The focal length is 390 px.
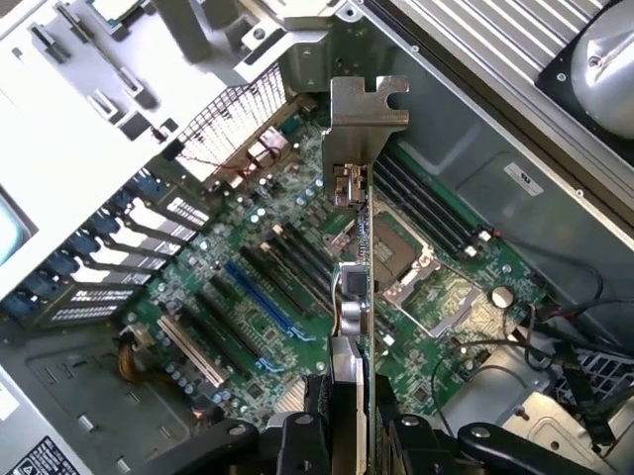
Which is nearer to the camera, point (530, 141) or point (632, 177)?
point (530, 141)

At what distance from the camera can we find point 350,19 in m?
0.26

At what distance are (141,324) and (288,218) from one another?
0.18 m

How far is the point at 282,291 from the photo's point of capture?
0.37 m

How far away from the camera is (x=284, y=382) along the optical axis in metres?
0.37

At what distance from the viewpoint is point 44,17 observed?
0.46 meters

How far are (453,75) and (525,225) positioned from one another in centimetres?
15.0

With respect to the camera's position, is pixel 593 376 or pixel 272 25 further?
pixel 593 376

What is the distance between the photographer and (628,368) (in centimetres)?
31.1

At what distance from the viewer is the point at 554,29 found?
0.44 metres

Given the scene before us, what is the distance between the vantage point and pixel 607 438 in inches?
10.69

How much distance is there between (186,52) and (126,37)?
86 millimetres

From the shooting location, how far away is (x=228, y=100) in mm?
275

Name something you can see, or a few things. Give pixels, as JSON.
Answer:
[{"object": "gpu", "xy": [354, 287]}, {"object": "motherboard", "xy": [436, 327]}]

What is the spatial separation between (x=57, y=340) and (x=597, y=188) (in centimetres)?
39.5

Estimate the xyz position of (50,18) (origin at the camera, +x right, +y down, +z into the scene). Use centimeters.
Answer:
(-31.4, -26.5, 45.6)

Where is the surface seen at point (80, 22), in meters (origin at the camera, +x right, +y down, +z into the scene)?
(-0.263, -0.246, 0.431)

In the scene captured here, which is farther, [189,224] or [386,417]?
[189,224]
